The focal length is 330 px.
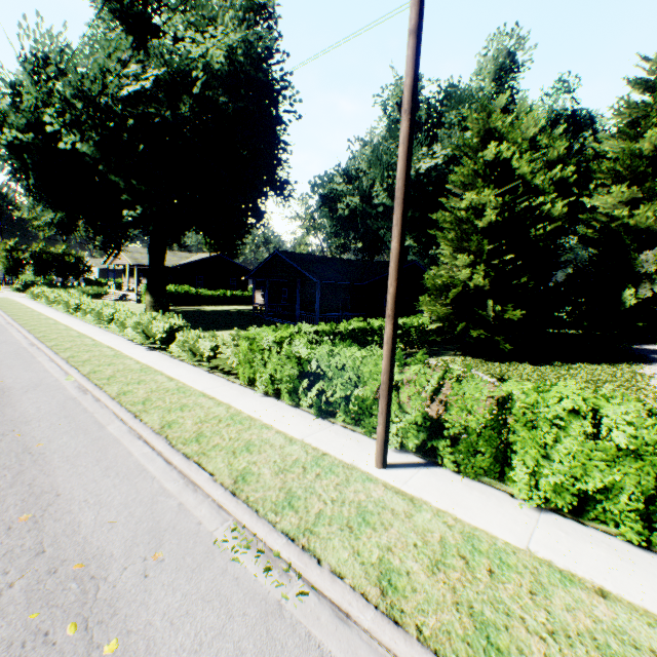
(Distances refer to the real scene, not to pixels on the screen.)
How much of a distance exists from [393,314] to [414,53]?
12.8 ft

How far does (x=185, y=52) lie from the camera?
59.2 ft

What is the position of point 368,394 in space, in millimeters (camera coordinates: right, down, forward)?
(820, 1373, 6812)

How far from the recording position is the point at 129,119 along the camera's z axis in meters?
18.1

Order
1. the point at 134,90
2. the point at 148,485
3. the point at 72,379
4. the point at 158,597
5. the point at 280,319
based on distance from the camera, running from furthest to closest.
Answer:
the point at 280,319 > the point at 134,90 > the point at 72,379 > the point at 148,485 > the point at 158,597

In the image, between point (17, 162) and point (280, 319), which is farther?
point (280, 319)

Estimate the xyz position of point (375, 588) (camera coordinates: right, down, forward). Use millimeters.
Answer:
(489, 2725, 3439)

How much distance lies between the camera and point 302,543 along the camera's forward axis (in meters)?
3.99

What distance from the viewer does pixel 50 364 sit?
11.4 m

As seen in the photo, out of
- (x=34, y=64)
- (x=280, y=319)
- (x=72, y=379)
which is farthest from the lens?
(x=280, y=319)

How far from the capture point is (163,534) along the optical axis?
416 centimetres

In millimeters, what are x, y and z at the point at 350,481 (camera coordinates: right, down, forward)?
(356, 2476, 5301)

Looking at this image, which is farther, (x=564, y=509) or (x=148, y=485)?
(x=148, y=485)

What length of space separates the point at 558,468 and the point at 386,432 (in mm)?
2484

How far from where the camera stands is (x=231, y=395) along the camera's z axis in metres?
8.98

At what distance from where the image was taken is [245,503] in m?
4.65

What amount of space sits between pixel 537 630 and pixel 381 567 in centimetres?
151

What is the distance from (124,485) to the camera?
5.09 meters

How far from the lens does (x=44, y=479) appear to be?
16.7 feet

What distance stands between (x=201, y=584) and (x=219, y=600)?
0.29 m

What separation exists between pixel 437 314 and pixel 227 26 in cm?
1748

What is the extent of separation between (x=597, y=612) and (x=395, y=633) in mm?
2129

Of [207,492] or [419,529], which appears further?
[207,492]
